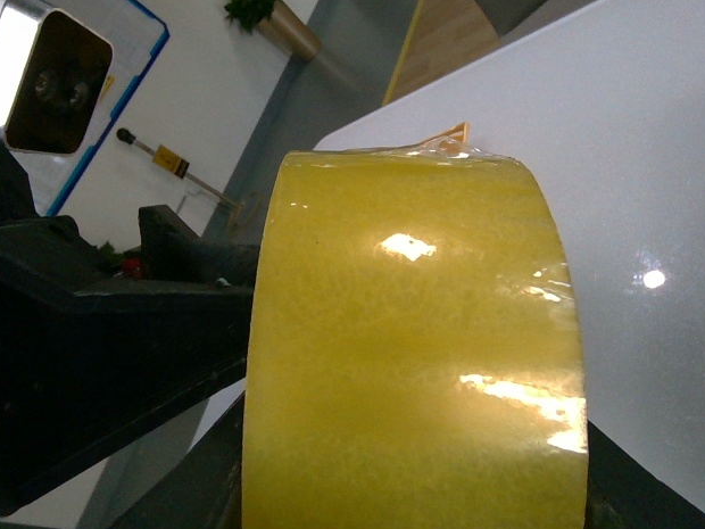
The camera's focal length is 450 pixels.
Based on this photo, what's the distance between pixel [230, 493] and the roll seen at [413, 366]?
3 centimeters
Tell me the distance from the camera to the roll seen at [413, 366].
6 centimeters
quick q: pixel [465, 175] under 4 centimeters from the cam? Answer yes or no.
no
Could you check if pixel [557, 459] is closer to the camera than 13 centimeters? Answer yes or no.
yes
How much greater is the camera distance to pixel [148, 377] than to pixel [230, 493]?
5 centimeters
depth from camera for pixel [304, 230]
7 centimeters
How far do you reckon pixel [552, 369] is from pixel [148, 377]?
9 centimeters
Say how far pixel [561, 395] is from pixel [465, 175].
4 centimeters
